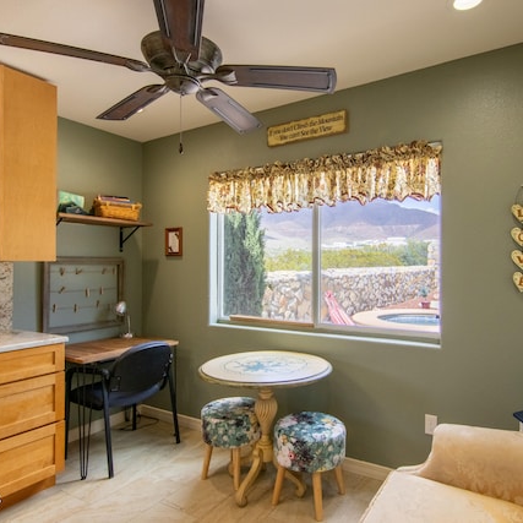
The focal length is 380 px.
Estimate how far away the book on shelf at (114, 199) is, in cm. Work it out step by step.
Endpoints: (95, 198), (133, 201)
Actual size ≈ 29.7 cm
Apparent size = sqrt((133 - 95)^2 + (201 - 198)^2) = 38 px
Distance = focal length * actual size / apparent size = 380 * 29.7 / 38 = 297.0 cm
